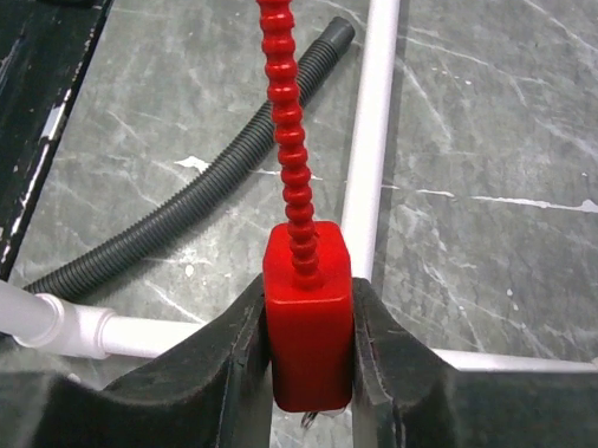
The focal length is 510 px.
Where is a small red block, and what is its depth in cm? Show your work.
Pixel: (309, 316)
Opposite edges: (267, 320), (351, 313)
Apparent size = √((351 - 267)² + (320 - 313)²) = 84 px
Real size ≈ 1.7 cm
Depth = focal length × real size / apparent size = 510 × 1.7 / 84 = 10.3 cm
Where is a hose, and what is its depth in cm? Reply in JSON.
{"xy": [104, 263], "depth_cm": 35.4}
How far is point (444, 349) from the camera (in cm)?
32.5
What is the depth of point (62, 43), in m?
0.451
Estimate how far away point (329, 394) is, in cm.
11.6
